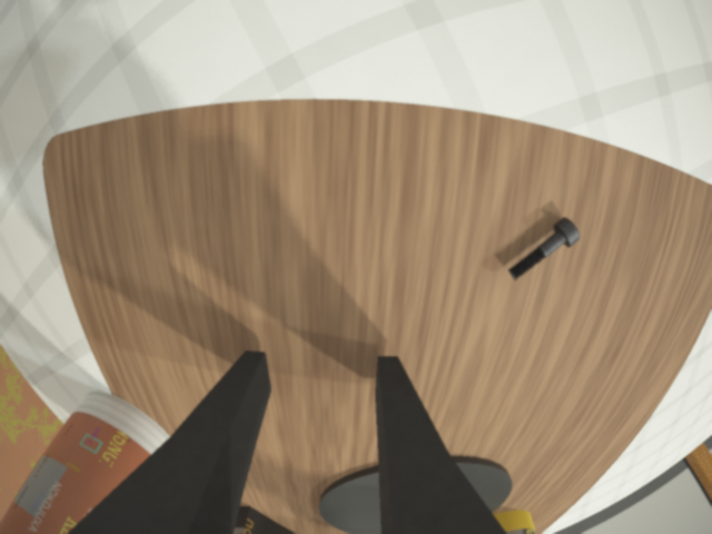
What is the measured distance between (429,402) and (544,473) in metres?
0.106

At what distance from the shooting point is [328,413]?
0.108 meters

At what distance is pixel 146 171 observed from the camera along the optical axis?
0.242ft

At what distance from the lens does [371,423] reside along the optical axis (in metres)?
0.110

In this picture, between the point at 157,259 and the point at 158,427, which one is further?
the point at 158,427

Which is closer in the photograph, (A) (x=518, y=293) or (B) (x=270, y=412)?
(A) (x=518, y=293)

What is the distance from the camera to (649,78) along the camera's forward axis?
5.8 cm

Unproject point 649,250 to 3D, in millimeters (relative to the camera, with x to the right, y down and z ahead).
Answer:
(100, -6, 80)

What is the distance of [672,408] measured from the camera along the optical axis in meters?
0.120

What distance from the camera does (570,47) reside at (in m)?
0.058

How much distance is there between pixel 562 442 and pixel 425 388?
9.1 cm

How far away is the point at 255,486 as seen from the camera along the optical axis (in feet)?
0.445

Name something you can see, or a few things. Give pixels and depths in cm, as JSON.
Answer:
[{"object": "bolt", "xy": [561, 236], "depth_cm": 7.4}]

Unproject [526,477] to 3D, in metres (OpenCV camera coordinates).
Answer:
(0.092, 0.113, 0.133)

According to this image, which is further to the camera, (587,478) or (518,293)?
(587,478)

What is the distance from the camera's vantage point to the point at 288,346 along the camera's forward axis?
0.096 metres

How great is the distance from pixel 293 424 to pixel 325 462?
0.094 ft

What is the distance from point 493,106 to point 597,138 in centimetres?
3.4
